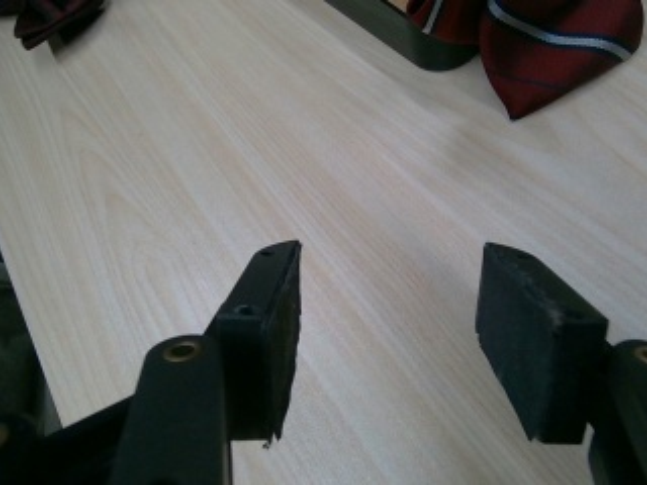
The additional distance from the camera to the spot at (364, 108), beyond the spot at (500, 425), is 6.2cm.
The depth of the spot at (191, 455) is 5.1cm.
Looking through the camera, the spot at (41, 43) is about 29.9cm away.
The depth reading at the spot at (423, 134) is 19.3cm.
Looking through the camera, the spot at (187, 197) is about 22.5cm away.
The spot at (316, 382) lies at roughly 17.1cm from the camera.
